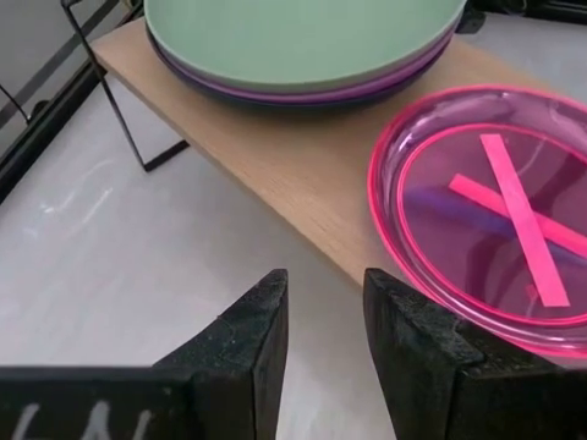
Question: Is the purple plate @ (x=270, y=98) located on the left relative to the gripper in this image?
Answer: yes

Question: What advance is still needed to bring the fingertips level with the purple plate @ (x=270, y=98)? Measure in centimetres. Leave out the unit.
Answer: 12.4

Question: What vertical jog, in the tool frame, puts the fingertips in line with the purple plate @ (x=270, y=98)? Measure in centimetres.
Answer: 4.6 up

